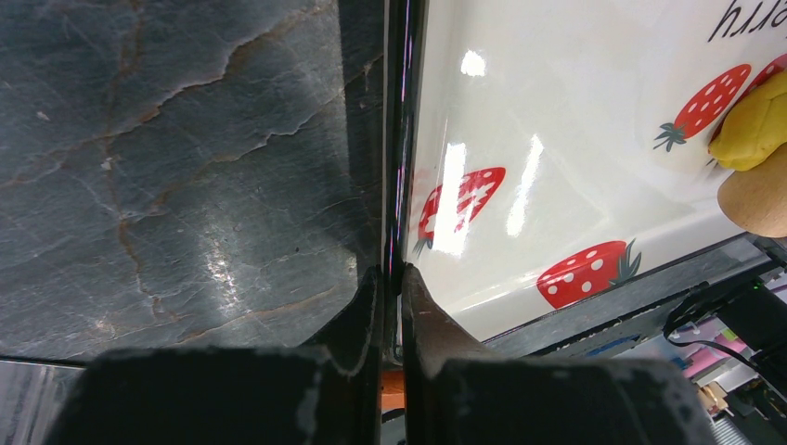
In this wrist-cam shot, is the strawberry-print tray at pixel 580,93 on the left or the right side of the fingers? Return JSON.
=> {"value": "right"}
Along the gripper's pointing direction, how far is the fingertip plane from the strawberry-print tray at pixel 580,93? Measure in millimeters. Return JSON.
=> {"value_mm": 36}
